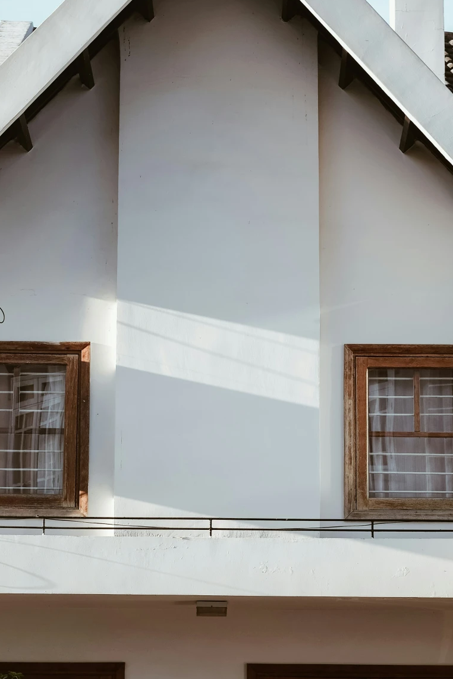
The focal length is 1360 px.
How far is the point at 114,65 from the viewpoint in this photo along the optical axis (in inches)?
476

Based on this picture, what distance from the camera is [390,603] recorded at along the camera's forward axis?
10970mm

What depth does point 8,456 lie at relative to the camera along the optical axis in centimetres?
1121

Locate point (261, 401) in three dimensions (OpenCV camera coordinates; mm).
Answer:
(284, 512, 11151)

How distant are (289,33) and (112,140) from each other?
1.80 meters

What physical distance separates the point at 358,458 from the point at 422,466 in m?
0.55

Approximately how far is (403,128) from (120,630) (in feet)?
16.0

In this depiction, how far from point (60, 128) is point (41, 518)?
135 inches

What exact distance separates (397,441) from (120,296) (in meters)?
2.58

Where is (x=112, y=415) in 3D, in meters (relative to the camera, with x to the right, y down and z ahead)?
(-0.94, 0.63, 11.23)

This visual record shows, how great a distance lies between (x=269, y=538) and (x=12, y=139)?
4.06 m

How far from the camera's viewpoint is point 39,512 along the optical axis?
36.2 ft

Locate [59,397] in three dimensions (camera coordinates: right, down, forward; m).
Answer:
(-1.39, 0.49, 11.35)

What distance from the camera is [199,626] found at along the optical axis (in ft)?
37.3

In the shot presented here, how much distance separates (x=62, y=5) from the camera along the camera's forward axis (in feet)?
36.0

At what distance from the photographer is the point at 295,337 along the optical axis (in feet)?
37.0

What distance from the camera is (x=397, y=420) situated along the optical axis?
1133cm

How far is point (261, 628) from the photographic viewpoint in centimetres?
1142
